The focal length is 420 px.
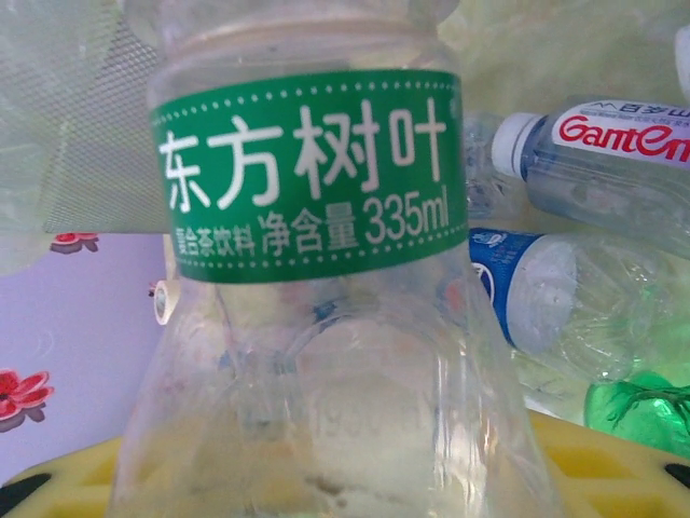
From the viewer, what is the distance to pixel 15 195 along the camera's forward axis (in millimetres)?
222

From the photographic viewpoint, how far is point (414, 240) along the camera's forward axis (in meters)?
0.08

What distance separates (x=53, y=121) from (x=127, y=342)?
0.59 meters

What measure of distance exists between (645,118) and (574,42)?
0.306 ft

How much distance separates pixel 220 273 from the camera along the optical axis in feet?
0.26

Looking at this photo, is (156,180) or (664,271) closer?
(664,271)

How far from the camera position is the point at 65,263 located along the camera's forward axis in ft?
2.26

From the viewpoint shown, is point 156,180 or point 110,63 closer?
point 110,63

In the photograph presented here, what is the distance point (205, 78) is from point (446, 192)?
0.05m

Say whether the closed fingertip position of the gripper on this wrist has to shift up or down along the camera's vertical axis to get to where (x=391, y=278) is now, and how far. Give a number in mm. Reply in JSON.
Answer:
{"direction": "up", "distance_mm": 33}

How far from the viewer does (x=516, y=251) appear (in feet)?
0.62

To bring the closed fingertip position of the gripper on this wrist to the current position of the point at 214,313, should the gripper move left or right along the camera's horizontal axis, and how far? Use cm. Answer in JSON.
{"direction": "left", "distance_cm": 2.8}

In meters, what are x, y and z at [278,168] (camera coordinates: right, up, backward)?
(-0.012, 0.016, -0.074)

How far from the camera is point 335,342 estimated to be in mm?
78

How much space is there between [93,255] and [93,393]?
23.0 centimetres

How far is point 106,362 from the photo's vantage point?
0.69m

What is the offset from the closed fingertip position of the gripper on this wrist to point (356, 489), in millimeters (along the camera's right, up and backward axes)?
(0, -3, 22)

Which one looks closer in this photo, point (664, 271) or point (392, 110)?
point (392, 110)

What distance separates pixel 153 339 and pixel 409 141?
30.31 inches

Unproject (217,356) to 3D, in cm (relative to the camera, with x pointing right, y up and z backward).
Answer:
(-2.5, -1.8, -8.0)

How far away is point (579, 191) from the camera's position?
0.564 feet

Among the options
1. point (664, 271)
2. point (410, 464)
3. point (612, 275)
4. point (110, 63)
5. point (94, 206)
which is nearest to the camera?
point (410, 464)

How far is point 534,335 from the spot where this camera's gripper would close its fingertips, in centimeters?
11.5

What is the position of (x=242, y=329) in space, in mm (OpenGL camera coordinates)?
(-20, -13, -79)

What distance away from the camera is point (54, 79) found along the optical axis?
0.20 m

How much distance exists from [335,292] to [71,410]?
0.74m

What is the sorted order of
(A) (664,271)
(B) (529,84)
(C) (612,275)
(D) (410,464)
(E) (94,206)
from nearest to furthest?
(D) (410,464) < (C) (612,275) < (A) (664,271) < (B) (529,84) < (E) (94,206)
